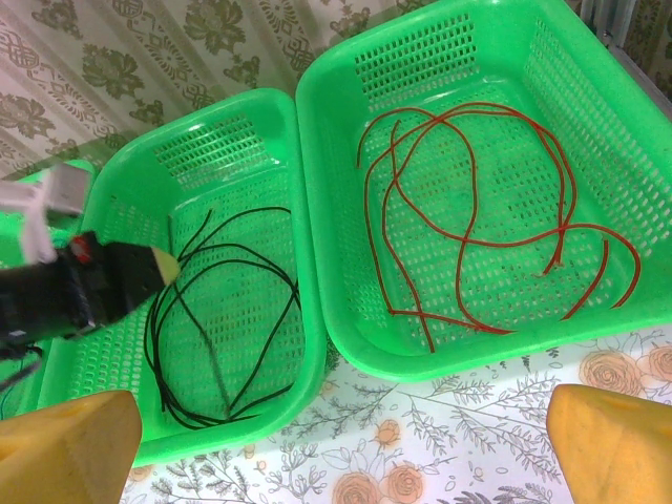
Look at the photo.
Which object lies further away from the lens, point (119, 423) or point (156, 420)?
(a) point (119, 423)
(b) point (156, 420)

b

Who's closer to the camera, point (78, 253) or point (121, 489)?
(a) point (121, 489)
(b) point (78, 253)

a

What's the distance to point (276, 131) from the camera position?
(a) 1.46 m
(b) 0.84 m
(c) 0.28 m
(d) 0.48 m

d

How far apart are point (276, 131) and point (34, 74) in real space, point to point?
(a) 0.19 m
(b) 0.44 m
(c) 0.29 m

c

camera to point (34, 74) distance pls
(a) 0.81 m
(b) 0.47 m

b

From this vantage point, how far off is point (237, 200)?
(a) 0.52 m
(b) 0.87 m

a

